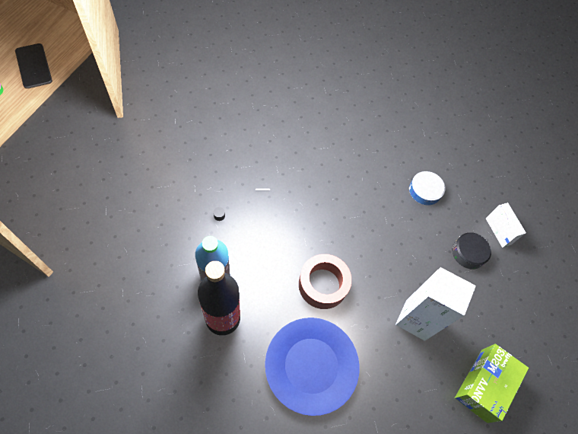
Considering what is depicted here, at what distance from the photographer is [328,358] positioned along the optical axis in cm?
100.7

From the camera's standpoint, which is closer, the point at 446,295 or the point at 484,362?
the point at 446,295

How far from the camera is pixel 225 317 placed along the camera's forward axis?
89.3 centimetres

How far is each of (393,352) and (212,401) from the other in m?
0.399

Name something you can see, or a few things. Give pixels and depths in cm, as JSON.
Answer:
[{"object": "can", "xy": [427, 188], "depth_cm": 118.7}, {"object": "box", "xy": [505, 224], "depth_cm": 113.4}]

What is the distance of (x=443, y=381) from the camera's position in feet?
3.306

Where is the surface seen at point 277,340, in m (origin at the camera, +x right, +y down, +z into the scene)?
(-0.025, 0.264, 1.003)

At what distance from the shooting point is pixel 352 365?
0.993 m

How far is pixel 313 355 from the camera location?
39.62 inches

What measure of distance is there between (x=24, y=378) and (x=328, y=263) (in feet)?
2.191

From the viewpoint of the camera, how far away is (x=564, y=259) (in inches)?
45.94

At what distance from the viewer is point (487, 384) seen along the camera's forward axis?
94.8 cm

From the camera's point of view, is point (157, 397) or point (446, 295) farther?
point (157, 397)

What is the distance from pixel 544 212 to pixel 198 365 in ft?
3.097

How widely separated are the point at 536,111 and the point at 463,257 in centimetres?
58.0

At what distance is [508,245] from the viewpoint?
1.169 m

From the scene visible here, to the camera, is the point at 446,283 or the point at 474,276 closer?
the point at 446,283

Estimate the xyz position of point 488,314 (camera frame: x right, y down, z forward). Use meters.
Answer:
(0.461, 0.226, 1.085)
